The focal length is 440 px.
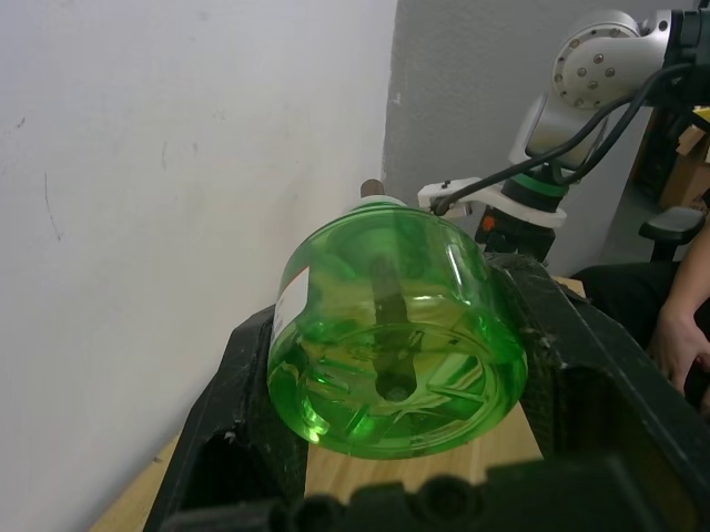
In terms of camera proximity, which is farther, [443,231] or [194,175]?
[194,175]

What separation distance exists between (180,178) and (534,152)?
0.26m

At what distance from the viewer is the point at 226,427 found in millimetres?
62

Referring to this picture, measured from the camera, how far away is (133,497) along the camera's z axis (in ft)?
0.93

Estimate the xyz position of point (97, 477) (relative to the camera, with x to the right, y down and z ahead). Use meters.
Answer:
(-0.186, 0.152, 0.310)

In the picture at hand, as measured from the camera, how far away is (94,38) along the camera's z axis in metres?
0.24

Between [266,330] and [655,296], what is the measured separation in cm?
106.4

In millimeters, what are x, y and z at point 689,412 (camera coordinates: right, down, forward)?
(47, 21, 61)

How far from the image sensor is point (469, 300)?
0.07 meters

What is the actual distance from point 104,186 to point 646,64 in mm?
341

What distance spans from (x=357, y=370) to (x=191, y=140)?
0.989ft

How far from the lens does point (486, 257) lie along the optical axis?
0.09 m

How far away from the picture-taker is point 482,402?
7.8cm

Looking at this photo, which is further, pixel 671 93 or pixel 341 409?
pixel 671 93

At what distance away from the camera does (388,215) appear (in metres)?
0.08

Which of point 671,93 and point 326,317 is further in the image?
point 671,93

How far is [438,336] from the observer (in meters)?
0.07

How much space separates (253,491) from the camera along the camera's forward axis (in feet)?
0.22

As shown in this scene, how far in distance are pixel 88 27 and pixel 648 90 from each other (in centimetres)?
32.6

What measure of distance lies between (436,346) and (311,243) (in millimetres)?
32

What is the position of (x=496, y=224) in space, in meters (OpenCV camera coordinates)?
(0.110, -0.032, 0.342)
